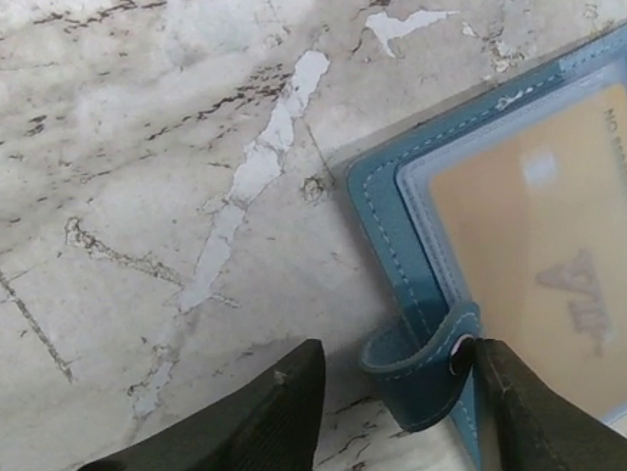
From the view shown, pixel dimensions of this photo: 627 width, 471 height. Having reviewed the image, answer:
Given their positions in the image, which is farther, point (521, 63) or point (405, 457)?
point (405, 457)

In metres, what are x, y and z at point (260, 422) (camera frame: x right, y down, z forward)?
(-0.008, 0.028, 0.095)

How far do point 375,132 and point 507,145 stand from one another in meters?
0.030

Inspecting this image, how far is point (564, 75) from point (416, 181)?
0.043 metres

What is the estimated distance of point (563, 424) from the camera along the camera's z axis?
0.277 ft

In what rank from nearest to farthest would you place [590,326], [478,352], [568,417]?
[568,417]
[478,352]
[590,326]

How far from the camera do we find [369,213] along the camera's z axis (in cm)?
13.7

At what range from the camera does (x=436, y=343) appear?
0.449ft

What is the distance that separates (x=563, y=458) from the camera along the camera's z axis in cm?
7.2

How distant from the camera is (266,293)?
148 millimetres

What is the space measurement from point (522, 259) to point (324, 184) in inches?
2.00

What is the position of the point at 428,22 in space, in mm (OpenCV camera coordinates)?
(26, -47, 137)

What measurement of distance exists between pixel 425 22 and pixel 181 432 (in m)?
0.098

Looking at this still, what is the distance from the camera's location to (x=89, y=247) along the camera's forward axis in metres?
0.139

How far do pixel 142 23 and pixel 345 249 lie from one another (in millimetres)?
62

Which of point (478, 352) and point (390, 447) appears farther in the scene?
point (390, 447)

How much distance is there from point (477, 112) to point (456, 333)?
0.051 m

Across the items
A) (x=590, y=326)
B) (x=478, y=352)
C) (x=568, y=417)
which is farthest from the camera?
(x=590, y=326)

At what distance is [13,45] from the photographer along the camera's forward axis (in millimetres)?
128

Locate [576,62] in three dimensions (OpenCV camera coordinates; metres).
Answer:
(0.061, -0.041, 0.139)

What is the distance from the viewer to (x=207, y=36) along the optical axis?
13.2 cm

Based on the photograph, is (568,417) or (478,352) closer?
(568,417)

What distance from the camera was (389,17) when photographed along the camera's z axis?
5.35 inches
